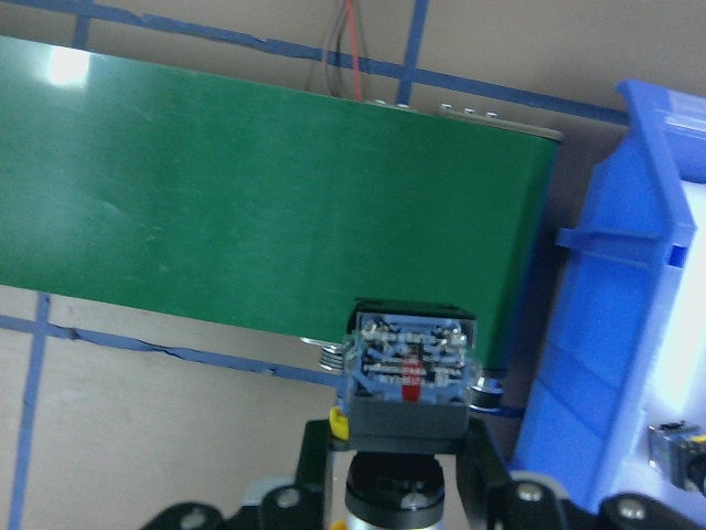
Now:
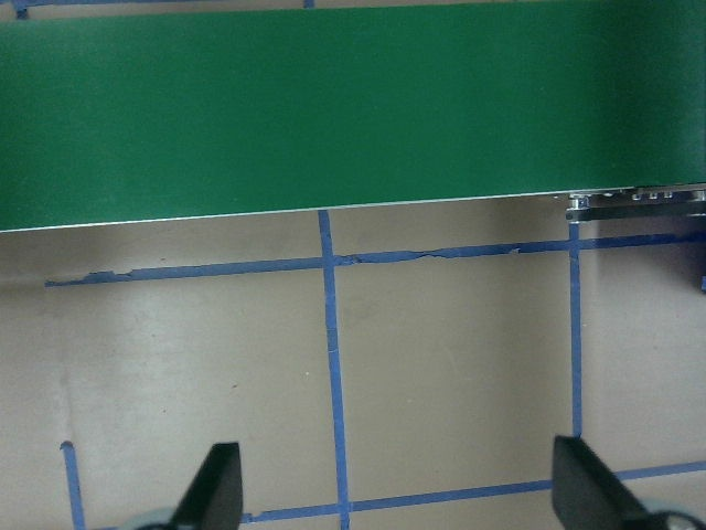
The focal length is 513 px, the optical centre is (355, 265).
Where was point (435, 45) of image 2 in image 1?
[158, 116]
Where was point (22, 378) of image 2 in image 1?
out of view
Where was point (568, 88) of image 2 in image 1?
[322, 209]
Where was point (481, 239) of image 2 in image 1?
[230, 348]
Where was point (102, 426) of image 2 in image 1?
out of view
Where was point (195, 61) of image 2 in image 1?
out of view
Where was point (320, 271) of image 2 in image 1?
[28, 335]
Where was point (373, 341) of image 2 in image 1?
[76, 432]
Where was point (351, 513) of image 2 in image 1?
out of view
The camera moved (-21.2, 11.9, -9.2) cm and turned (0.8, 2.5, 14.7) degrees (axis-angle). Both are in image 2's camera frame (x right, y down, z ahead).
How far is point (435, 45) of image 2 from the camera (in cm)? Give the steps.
Same point in image 1: (158, 116)
Lens distortion: small
Corrected for the turn = (158, 116) rotated by (-0.8, -2.5, -14.7) degrees = (102, 179)
Shift in x = 102 - 435 = -333 px
Pixels from centre = 102 - 355 = -253 px
Depth = (focal length · move right - pixels from centre · move ahead) / shift = (513 · (-21.2) - (-253) · (-9.2)) / (-333) = (-10875.6 - 2327.6) / (-333) = -13203.2 / (-333) = 39.6 cm
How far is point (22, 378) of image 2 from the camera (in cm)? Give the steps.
Same point in image 1: out of view, so can't triangulate
Depth by eye ≈ 45.6 cm
